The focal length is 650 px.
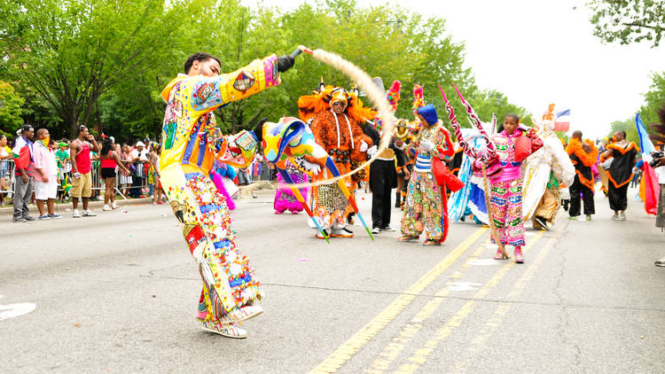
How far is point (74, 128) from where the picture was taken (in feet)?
84.4

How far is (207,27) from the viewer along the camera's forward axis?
97.1ft

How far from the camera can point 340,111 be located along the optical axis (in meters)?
10.0

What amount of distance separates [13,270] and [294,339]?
418cm

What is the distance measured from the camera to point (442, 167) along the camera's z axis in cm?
922

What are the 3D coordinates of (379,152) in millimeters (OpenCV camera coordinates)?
(330, -242, 4621)

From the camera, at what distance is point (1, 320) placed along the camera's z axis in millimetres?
4891

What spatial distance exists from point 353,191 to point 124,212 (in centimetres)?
743

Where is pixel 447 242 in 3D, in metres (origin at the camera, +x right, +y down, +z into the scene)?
(1.72, 0.83, 9.80)

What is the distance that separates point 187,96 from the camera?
166 inches

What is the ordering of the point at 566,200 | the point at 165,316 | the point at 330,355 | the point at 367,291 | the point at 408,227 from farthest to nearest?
the point at 566,200, the point at 408,227, the point at 367,291, the point at 165,316, the point at 330,355

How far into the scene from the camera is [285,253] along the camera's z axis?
8.49 m

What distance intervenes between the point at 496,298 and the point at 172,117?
330 centimetres

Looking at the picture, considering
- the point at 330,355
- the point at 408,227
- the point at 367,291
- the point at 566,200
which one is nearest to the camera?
the point at 330,355

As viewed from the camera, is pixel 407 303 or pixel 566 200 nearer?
pixel 407 303

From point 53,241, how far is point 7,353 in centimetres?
601

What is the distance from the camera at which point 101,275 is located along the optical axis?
270 inches

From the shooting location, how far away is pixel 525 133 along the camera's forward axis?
8.16 meters

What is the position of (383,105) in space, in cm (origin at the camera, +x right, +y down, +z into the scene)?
(40, -63, 511)

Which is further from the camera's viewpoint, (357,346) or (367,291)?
(367,291)

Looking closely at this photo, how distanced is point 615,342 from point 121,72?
921 inches

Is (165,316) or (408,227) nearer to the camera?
(165,316)

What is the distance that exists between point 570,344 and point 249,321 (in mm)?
2314
